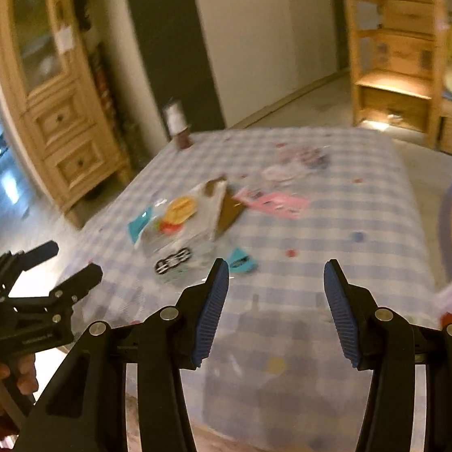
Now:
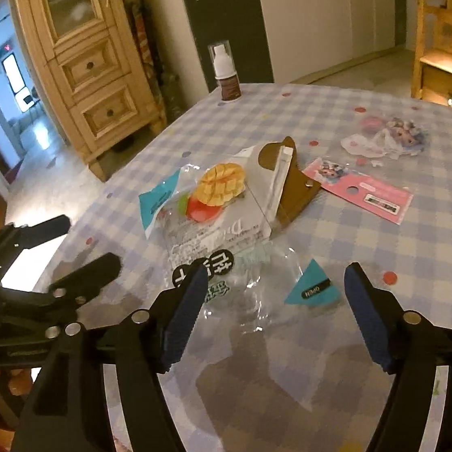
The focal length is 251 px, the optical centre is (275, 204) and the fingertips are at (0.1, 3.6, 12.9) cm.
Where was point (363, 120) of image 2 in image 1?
[281, 153]
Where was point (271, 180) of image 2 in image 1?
[211, 204]
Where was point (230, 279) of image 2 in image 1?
[189, 263]
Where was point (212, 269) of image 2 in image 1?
[179, 259]
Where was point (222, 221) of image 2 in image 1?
[183, 232]
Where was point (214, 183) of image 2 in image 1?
[176, 210]
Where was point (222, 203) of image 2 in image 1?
[182, 222]
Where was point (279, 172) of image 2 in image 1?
[216, 199]
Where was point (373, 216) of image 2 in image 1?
[281, 218]
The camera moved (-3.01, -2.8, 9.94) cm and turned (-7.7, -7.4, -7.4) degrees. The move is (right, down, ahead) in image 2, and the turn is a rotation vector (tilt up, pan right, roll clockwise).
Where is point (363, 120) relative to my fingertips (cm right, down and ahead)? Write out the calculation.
In image 1: (281, 153)
Lens distortion: too large to triangulate
Depth by eye ≈ 27.1 cm
Right of the camera ≈ 10.3 cm
Down from the camera ≈ -10.0 cm
From the fingertips = (right, down, depth) − fingertips = (10.3, -10.0, 27.1) − (0.1, 3.6, 12.9) = (10.2, -13.6, 14.2) cm
If I closed now, would that point be between the fingertips? no
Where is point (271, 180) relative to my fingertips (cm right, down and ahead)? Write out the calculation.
In image 1: (211, 204)
Lens distortion: too large to triangulate
Depth by eye ≈ 18.3 cm
Right of the camera = (x − centre x) × depth ÷ focal length = (271 − 275) × 18.3 ÷ 251 = -0.3 cm
Down from the camera = (y − centre y) × depth ÷ focal length = (180 − 204) × 18.3 ÷ 251 = -1.7 cm
From the fingertips = (right, down, depth) − fingertips = (-0.3, -1.7, 18.3) − (0.1, 3.6, 12.9) = (-0.4, -5.3, 5.4) cm
If I closed now, would that point be between the fingertips? no
